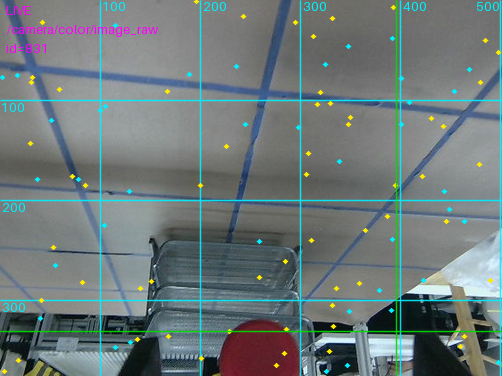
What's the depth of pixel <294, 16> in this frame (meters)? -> Maybe 0.348 m.
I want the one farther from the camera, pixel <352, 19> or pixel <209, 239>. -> The more distant is pixel <209, 239>.
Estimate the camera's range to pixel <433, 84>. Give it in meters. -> Maybe 0.427 m.
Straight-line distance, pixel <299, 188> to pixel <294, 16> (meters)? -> It's about 0.256 m.
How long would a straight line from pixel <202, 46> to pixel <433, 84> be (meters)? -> That's roughly 0.240 m.
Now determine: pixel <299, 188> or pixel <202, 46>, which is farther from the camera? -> The farther one is pixel <299, 188>.
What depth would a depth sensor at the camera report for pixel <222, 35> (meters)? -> Pixel <222, 35> sits about 0.356 m away.
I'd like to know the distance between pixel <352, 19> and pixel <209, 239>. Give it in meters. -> Estimated: 0.400 m.
